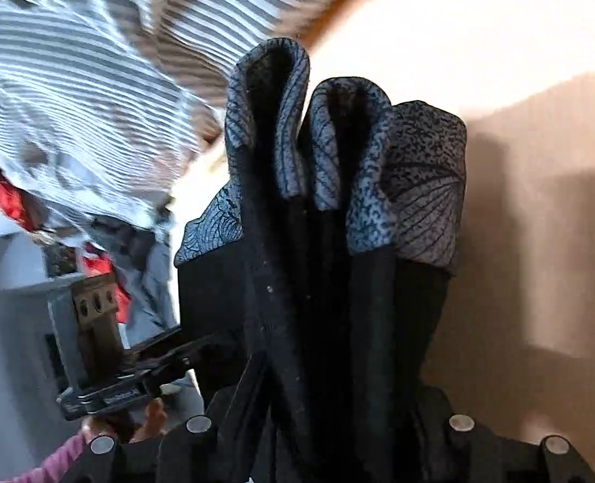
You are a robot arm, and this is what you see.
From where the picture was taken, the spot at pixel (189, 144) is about 0.453 m away.
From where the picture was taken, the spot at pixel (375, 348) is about 0.066 m away.
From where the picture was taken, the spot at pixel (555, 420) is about 0.102 m away.
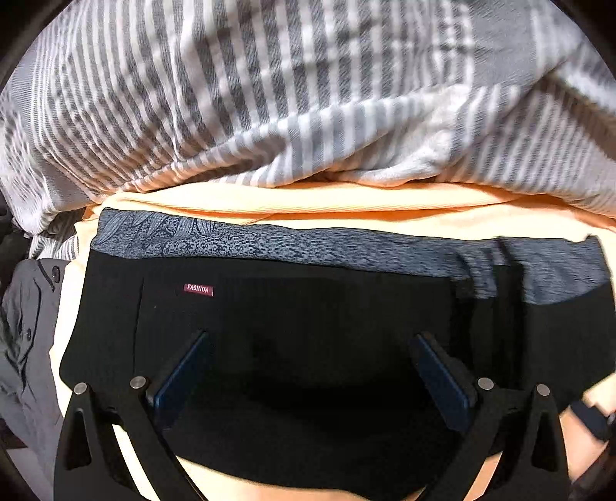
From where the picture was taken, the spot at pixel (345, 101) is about 0.121 m away.
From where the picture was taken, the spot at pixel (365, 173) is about 0.179 m away.
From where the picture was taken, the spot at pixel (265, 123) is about 0.135 m away.
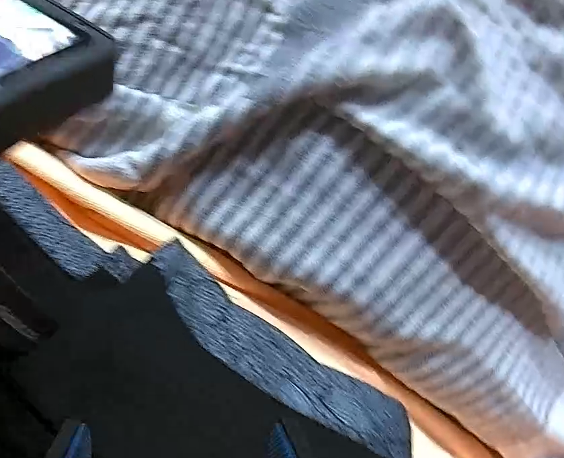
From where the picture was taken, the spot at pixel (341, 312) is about 0.268 m away.
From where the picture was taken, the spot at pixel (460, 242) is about 0.241 m away.
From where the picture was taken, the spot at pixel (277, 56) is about 0.259 m away.
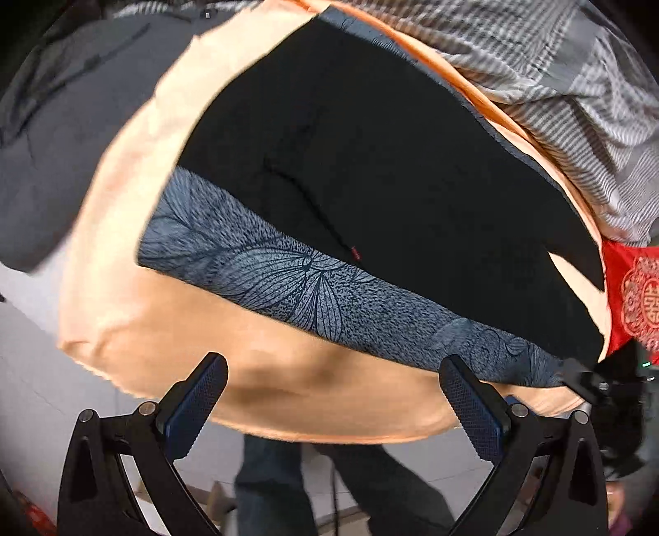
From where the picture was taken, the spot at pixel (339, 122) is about 0.171 m away.
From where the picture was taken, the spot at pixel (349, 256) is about 0.165 m away.
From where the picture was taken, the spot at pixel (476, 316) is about 0.204 m away.
